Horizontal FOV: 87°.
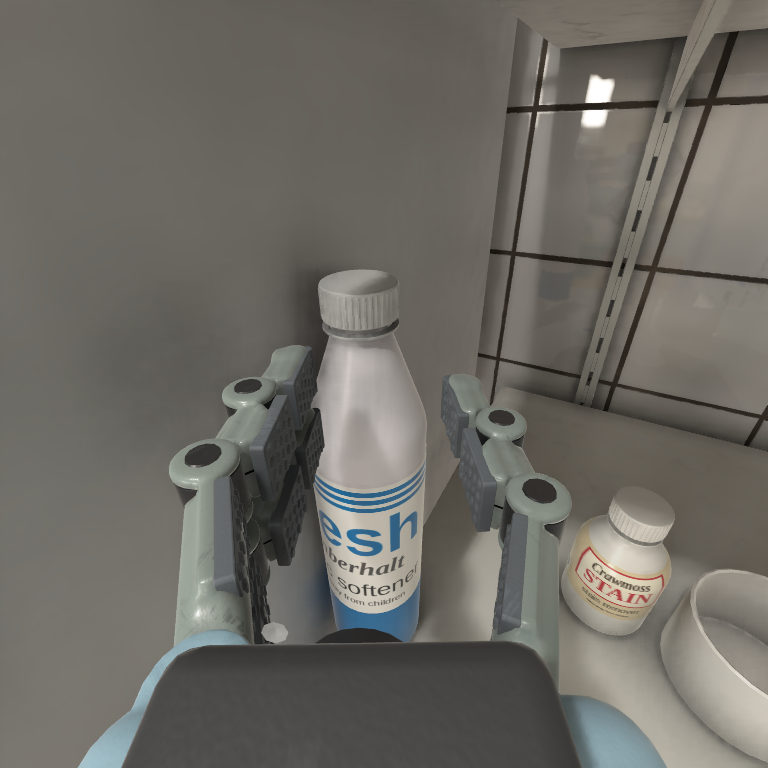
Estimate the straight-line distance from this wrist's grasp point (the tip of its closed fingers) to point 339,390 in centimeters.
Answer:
4.5

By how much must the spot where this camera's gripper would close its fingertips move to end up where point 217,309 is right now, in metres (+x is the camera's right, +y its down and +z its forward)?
(-0.063, -0.038, 0.010)

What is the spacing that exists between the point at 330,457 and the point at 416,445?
43 millimetres

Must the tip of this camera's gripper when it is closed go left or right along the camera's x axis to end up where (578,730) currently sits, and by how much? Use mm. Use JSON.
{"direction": "right", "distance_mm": 23}

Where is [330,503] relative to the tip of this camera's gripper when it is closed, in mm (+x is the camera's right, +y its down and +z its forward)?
(-27, 55, 71)

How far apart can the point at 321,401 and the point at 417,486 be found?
7.3cm

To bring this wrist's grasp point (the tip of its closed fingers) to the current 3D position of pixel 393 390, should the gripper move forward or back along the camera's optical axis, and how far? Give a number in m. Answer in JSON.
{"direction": "forward", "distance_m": 0.043}

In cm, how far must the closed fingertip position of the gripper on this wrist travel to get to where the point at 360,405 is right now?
4.1

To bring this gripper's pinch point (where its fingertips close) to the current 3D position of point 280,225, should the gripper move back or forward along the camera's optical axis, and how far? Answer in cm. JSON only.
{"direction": "forward", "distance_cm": 2.8}

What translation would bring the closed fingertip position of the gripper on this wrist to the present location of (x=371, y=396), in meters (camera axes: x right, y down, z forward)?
(-0.004, -0.003, 0.039)

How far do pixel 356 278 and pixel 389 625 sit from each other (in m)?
0.232

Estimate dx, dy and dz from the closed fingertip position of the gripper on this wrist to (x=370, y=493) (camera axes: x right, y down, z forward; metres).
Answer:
(-0.005, 0.046, 0.058)

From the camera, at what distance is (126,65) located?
0.361ft

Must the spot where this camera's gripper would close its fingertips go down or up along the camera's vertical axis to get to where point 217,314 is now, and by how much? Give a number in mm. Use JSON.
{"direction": "up", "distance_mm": 36}

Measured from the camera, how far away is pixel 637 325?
49.5 centimetres

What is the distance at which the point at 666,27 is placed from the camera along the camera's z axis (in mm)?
319

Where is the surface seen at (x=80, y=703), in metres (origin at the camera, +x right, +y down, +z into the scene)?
(-0.110, 0.116, 0.146)

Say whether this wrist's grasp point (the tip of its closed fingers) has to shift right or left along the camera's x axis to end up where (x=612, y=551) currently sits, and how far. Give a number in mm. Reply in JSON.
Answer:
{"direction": "right", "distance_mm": 162}

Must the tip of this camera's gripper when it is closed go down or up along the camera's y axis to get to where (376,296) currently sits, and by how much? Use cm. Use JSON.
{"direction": "up", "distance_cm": 4.5}

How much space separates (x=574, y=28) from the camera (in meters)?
0.315
